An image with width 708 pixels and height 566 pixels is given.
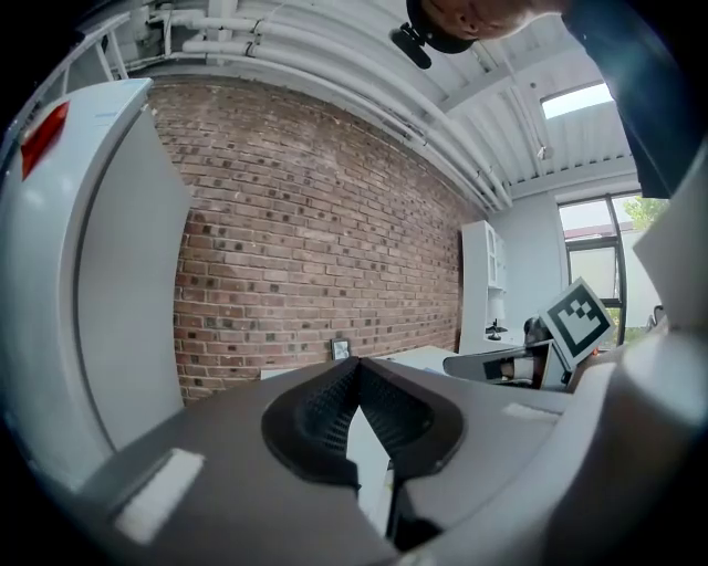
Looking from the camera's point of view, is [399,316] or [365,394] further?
[399,316]

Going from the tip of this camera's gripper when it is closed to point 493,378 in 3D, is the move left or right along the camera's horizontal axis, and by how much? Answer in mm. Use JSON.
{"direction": "right", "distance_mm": 164}

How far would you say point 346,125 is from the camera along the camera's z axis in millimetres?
952

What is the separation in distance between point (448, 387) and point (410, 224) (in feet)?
4.235

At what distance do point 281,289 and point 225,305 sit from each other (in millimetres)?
263

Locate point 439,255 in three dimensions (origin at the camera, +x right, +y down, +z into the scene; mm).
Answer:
(732, -192, 1401)

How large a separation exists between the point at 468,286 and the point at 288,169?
1734 millimetres

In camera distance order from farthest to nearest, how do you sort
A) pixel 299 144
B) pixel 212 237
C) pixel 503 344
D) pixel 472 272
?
pixel 472 272 > pixel 503 344 > pixel 299 144 > pixel 212 237

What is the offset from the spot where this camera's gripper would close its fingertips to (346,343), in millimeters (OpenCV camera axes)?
(-71, 312, 768)

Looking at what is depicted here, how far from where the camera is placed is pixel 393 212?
3.681 ft

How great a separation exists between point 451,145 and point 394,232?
1095mm

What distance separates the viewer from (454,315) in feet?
4.963

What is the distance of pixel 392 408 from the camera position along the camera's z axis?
0.075m

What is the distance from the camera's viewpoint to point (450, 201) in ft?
5.253

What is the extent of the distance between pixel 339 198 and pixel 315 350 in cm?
85.4

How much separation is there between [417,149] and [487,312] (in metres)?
1.682

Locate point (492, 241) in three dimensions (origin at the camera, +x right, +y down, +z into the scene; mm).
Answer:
(1416, -377, 1453)

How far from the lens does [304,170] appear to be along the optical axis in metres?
0.802

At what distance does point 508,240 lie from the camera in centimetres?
198.9

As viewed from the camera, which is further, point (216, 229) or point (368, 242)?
point (368, 242)

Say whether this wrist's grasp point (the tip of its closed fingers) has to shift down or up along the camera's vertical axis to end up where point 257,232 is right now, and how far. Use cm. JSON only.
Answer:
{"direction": "up", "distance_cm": 25.9}

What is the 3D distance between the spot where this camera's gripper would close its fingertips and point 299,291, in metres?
0.731

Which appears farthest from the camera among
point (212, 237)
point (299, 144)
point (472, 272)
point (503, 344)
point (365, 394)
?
point (472, 272)

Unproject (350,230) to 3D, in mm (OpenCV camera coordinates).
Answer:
(-47, -271, 939)

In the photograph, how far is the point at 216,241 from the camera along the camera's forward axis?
588 mm

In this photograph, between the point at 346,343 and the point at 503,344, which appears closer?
the point at 346,343

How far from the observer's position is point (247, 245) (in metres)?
0.660
